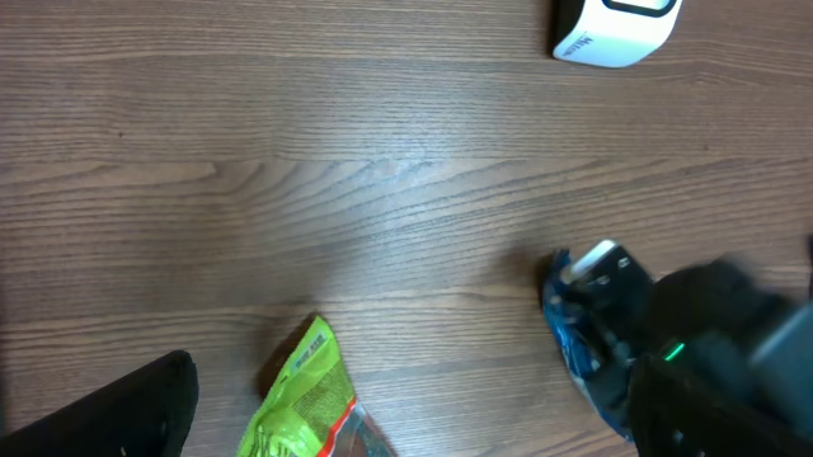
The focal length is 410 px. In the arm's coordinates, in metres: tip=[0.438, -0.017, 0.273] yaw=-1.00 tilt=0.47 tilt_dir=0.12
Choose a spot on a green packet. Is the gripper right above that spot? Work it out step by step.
Green packet: at (311, 423)
Going straight down, the gripper lands at: (339, 254)
Offset right in the image ≈ -0.022 m
Offset up in the image ≈ -0.120 m
Image right, in the arm's axes = (cos(yaw), sin(yaw)) = (cos(-1.00), sin(-1.00)) = (0.540, -0.841)
Image up, in the arm's axes = (-sin(yaw), cos(yaw)) = (0.841, 0.540)
Move = offset right × image right + offset up × image up = -0.022 × (0.540, -0.841) + (-0.120) × (0.841, 0.540) = (-0.113, -0.046) m
Target = tip + move = (0.438, -0.017) + (-0.113, -0.046) = (0.325, -0.063) m
Distance to move = √((-0.113)² + (-0.046)²) = 0.122 m
Lined up (within 0.02 m)? 0.122 ≥ 0.02, so no
